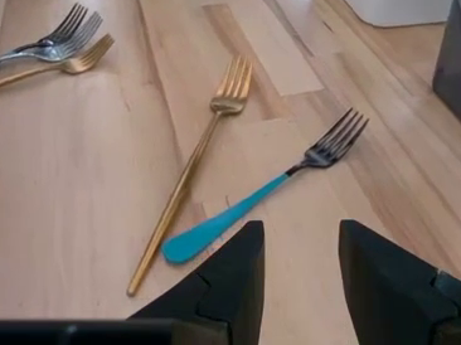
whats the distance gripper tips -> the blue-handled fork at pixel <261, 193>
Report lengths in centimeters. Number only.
16.2

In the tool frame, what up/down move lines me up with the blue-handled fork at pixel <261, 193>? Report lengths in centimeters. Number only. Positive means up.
-5.7

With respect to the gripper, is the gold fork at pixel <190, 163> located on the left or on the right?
left

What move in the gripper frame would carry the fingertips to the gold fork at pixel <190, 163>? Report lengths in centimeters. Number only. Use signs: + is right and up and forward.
-6.5, -4.4, 17.2

